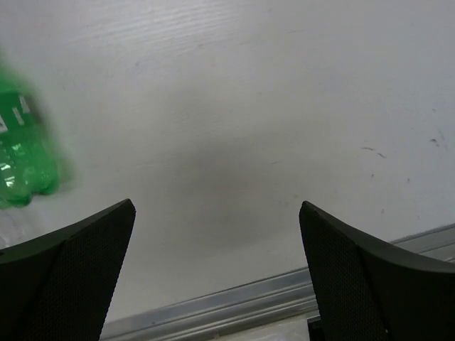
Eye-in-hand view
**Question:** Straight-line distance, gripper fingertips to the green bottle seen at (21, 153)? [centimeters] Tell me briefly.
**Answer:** Approximately 20.7 cm.

